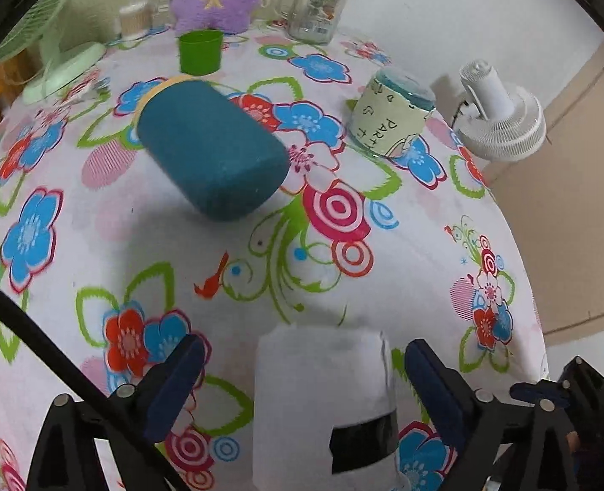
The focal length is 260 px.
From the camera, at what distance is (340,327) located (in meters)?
0.153

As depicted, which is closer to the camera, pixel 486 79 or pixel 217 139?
pixel 217 139

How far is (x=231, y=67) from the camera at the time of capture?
25.2cm

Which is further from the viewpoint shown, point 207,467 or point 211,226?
point 211,226

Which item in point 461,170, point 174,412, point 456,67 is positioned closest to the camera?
point 174,412

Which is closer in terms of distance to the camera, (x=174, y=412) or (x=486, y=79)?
(x=174, y=412)

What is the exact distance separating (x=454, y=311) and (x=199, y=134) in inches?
8.59

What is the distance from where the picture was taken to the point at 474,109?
0.501 m

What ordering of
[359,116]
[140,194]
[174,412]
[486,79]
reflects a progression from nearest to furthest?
[174,412] < [140,194] < [359,116] < [486,79]

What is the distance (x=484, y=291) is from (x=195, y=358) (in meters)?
0.237

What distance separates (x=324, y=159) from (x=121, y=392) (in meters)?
0.206

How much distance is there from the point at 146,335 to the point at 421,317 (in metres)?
0.184

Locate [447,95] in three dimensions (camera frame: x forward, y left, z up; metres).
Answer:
(0.636, -0.464, 0.495)

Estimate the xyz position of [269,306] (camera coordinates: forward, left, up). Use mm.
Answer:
(150, 19, -36)

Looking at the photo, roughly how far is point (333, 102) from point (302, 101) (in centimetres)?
3.7

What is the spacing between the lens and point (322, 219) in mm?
183

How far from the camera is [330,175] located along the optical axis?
203 millimetres

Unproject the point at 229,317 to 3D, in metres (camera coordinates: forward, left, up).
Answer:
(0.142, 0.042, -0.041)

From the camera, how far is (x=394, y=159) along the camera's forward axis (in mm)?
233

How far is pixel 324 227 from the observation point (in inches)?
7.11

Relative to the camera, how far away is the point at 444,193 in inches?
9.15

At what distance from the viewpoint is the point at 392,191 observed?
8.33 inches

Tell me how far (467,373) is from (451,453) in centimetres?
6.8
